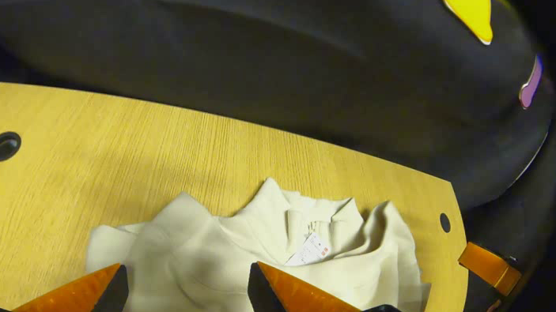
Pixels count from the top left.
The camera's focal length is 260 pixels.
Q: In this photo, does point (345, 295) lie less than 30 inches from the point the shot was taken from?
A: Yes
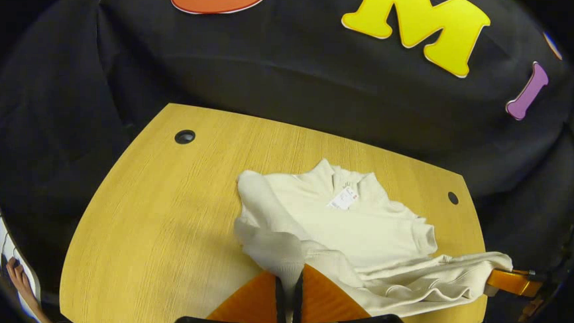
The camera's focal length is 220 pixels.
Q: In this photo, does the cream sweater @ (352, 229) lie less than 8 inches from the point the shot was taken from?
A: No
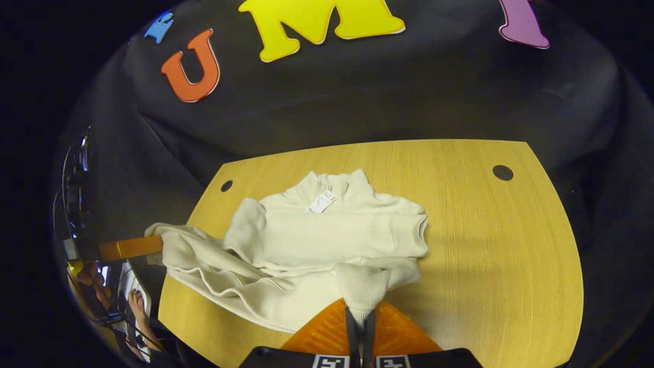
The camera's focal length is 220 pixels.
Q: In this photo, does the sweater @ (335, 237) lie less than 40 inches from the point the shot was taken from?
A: Yes
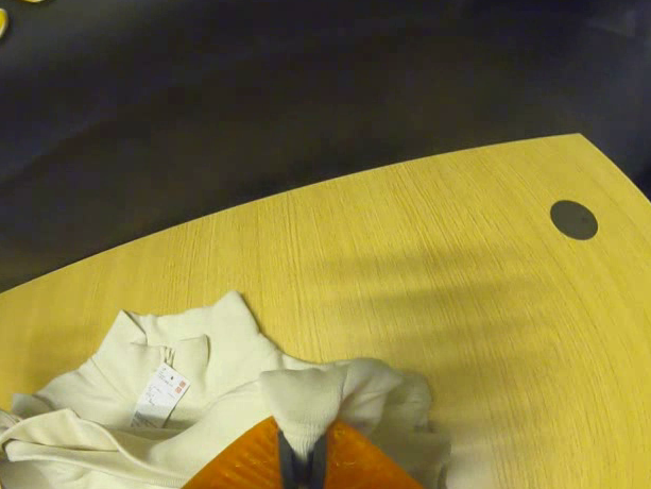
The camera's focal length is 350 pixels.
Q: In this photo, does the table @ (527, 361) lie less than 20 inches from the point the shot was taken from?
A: Yes
